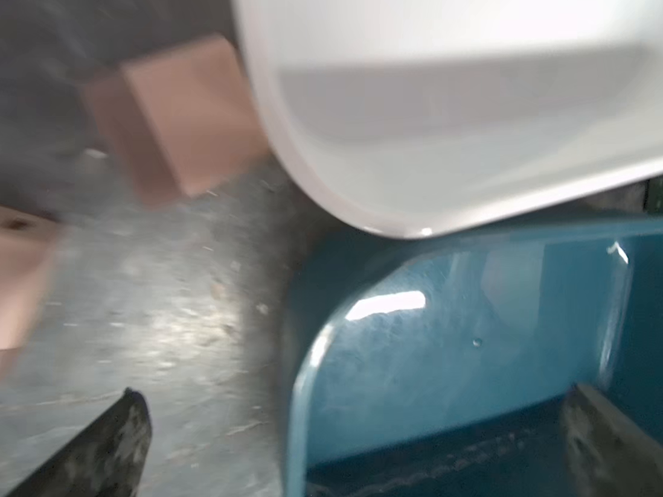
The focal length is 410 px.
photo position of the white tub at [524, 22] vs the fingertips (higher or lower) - higher
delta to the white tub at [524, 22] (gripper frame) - right 8 centimetres, up 7 centimetres, forward 14 centimetres
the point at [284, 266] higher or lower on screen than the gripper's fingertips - higher
